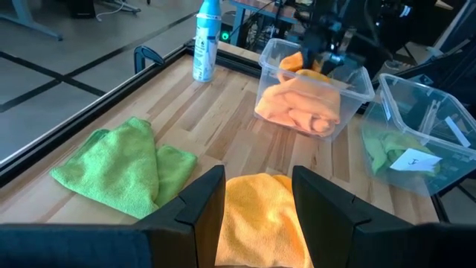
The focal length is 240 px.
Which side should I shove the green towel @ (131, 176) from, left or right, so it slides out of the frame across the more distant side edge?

left

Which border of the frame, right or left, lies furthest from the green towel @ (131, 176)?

right

